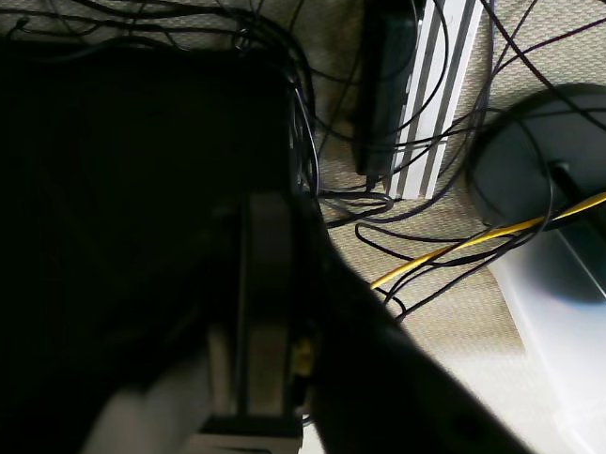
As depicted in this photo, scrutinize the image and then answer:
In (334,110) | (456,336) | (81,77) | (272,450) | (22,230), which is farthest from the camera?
(456,336)

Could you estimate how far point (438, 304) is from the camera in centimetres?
91.6

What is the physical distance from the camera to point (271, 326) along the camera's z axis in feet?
0.308

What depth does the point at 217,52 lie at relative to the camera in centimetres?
62.4

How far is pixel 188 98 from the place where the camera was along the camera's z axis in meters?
0.519

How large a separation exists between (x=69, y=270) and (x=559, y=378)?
66.4cm

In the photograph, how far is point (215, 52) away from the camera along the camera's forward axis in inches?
24.55

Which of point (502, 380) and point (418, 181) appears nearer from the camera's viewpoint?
point (418, 181)

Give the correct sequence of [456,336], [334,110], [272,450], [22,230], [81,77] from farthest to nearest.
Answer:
[456,336], [334,110], [81,77], [22,230], [272,450]

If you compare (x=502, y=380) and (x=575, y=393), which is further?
(x=502, y=380)

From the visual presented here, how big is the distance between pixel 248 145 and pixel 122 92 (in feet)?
0.535

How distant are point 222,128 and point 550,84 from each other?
17.00 inches

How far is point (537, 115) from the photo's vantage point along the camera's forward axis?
0.676 m

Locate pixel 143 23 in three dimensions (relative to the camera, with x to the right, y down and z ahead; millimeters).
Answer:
(-189, -238, 601)

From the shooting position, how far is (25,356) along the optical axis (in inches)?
9.99

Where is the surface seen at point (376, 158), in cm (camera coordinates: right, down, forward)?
(9.1, -8.7, 67.0)

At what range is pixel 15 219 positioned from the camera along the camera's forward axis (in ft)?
1.113

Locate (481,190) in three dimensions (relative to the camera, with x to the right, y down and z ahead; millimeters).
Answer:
(247, -49, 744)

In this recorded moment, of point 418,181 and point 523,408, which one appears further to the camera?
point 523,408

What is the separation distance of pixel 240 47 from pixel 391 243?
1.208 ft

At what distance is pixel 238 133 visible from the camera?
1.527 feet

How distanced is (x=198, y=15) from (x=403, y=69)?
0.243 m

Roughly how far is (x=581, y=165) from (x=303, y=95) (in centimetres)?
38.4
